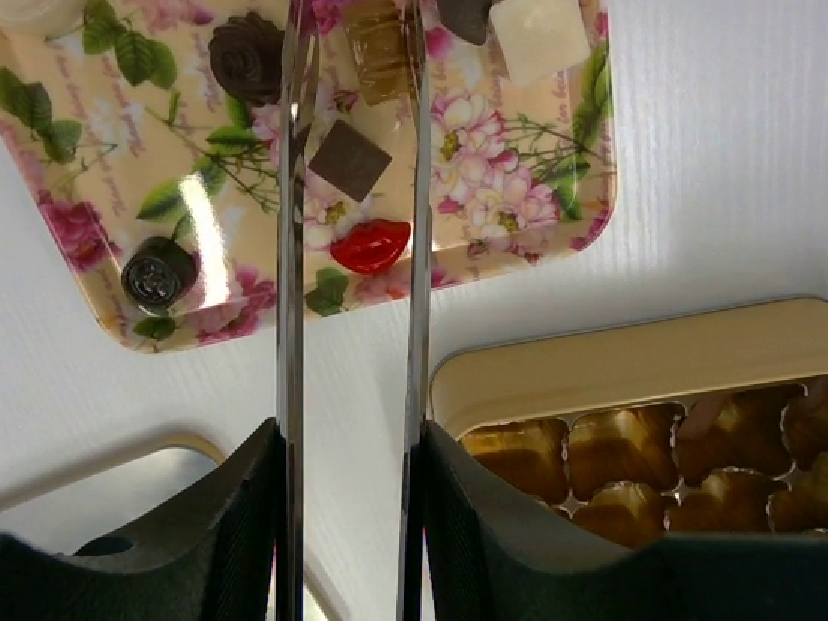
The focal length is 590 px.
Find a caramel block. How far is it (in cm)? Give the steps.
Pixel: (380, 51)
Opposite edges: (352, 54), (405, 49)
Size in pixels = √((405 - 352)² + (54 - 49)²) = 53 px
True size ≈ 1.7 cm
Depth = focal length × true size / size in pixels = 590 × 1.7 / 53 = 18.9 cm
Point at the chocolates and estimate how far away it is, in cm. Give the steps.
Pixel: (246, 57)
Opposite edges: (210, 56), (281, 60)
Size in pixels = √((281 - 210)² + (60 - 56)²) = 71 px
True size ≈ 2.4 cm
Depth = focal length × true size / size in pixels = 590 × 2.4 / 71 = 19.9 cm
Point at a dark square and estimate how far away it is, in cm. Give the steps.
Pixel: (351, 159)
Opposite edges: (322, 142), (377, 180)
Size in pixels = √((377 - 322)² + (180 - 142)²) = 67 px
True size ≈ 2.3 cm
Depth = focal length × true size / size in pixels = 590 × 2.3 / 67 = 20.3 cm
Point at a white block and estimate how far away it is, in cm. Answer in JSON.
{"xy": [537, 33], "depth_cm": 18.9}
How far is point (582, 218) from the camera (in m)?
0.227
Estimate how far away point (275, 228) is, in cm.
23.9
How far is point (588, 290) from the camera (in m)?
0.251
